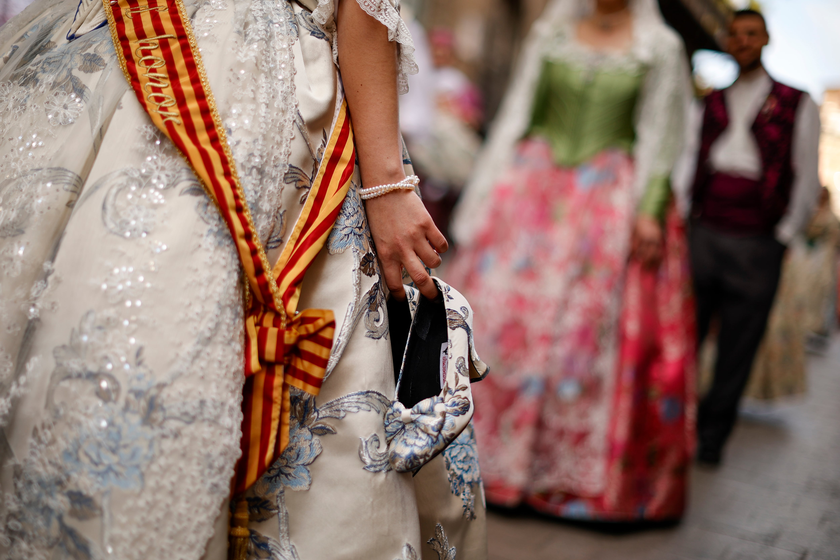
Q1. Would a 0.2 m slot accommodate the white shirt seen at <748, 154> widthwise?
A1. no

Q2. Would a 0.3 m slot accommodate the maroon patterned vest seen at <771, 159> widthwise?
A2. no

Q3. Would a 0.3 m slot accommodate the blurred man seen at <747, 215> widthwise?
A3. no

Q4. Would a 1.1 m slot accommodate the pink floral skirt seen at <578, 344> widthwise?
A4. yes

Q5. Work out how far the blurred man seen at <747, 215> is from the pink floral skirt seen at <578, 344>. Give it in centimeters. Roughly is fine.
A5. 109 cm

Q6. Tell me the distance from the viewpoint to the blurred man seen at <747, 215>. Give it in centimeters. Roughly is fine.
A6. 338 cm

